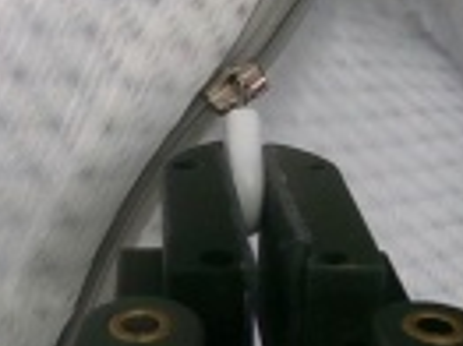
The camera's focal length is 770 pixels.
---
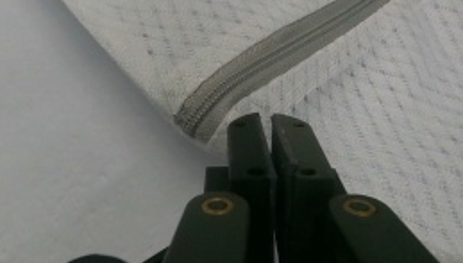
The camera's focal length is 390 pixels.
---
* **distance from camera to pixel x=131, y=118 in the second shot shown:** 134 millimetres.
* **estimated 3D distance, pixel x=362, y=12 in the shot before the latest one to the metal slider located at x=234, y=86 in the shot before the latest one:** 49 millimetres.
